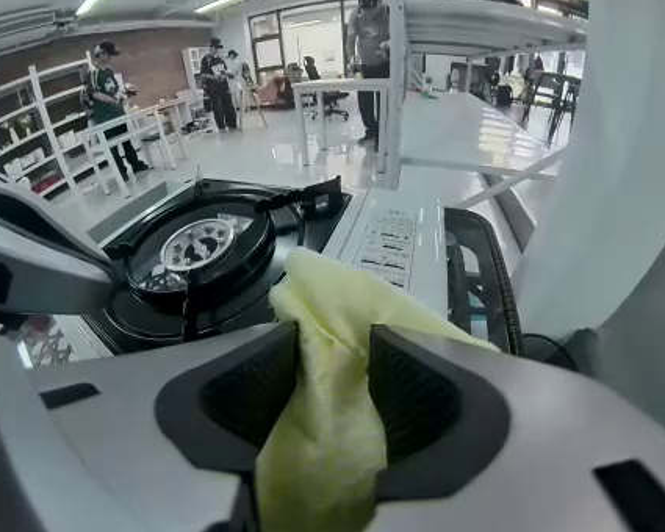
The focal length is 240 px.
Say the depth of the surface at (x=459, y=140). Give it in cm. About 69.9 cm
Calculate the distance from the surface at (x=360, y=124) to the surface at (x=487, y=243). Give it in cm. About 341.9 cm
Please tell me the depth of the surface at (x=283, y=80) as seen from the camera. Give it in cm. About 372.3 cm
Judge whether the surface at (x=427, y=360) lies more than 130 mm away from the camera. No
